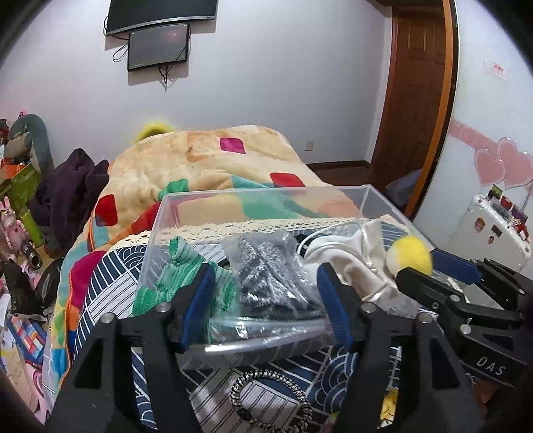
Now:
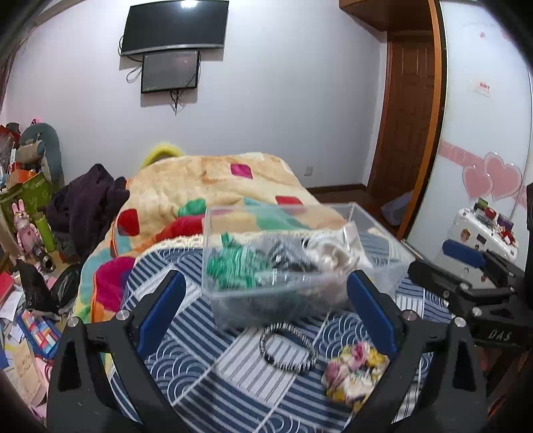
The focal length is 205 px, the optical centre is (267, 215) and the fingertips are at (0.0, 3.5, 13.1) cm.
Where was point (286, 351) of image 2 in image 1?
[269, 404]
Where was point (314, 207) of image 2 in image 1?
[317, 188]
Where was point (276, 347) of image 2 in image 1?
[254, 399]
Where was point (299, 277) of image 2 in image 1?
[287, 330]
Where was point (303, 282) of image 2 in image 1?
[293, 336]
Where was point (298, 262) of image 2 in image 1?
[287, 300]
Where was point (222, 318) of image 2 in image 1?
[182, 356]
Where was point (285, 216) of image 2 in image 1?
[282, 196]
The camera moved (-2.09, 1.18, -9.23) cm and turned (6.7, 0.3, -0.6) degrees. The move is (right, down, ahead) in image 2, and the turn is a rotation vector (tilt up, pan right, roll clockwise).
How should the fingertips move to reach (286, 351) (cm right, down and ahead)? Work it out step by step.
In image 1: (269, 404)
Lens distortion: too large to triangulate
Estimated depth: about 18.2 cm
Right of the camera: about 2.1 cm
Down from the camera: about 14.4 cm
From the fingertips = (right, down, depth) - fingertips = (2.1, 14.4, 18.2) - (0.0, 3.5, 13.1) = (2.1, 10.9, 5.1) cm
Between the fingers? no
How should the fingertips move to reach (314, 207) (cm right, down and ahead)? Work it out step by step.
In image 1: (317, 188)
Lens distortion: small
Corrected for the turn = (317, 188) rotated by (-6.7, -0.3, 0.6) degrees = (316, 213)
Disparity in y = 213 - 207 = 6 px, too small to triangulate
Estimated depth: about 33.7 cm
Right of the camera: about 7.9 cm
Down from the camera: about -1.4 cm
From the fingertips = (right, down, depth) - fingertips = (7.9, -1.4, 33.7) - (0.0, 3.5, 13.1) = (7.9, -4.9, 20.6) cm
Between the fingers? no
